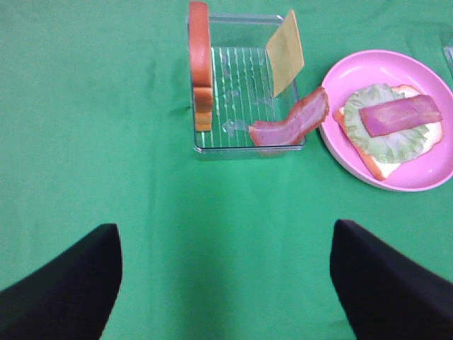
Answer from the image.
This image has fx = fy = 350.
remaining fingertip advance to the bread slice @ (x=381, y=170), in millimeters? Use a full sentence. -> Moving straight along its axis, the tool tip reaches the level of the bread slice @ (x=381, y=170) after 301 millimeters.
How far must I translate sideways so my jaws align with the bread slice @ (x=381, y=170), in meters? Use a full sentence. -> For the fingers to line up with the bread slice @ (x=381, y=170), the hand should shift 0.200 meters to the right.
